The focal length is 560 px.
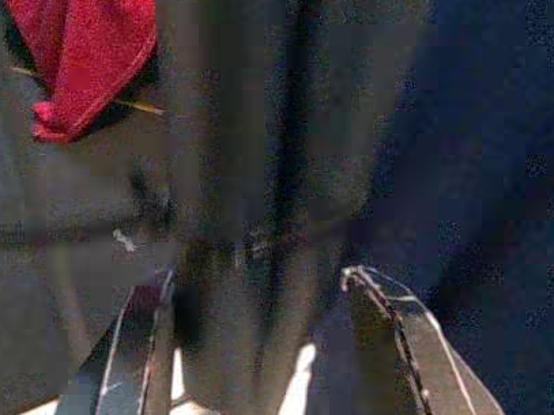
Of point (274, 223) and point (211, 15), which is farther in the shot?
point (274, 223)

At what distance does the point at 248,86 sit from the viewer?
0.07 metres

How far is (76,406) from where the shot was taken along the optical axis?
0.07m

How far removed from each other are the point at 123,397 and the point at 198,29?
0.158ft

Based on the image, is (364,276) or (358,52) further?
(364,276)

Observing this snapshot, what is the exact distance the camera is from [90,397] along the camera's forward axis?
0.07 m

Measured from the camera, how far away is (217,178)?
7.5 cm

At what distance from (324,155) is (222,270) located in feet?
0.08

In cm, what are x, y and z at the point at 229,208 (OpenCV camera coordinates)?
(-0.7, 0.0, 7.8)

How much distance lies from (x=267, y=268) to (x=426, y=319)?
0.085 ft

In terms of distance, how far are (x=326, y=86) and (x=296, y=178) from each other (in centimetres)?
1.5

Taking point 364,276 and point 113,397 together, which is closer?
point 113,397

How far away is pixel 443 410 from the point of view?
0.07 metres

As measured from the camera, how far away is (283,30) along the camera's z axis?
0.07 m

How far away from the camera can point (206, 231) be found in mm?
81

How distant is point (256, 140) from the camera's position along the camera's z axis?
7.3 cm

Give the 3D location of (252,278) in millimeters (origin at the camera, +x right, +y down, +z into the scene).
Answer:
(-4, 12, 90)

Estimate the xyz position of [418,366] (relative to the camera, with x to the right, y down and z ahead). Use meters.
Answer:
(0.020, 0.022, 0.079)

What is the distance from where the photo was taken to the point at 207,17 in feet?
0.21

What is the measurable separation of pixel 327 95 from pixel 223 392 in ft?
0.22
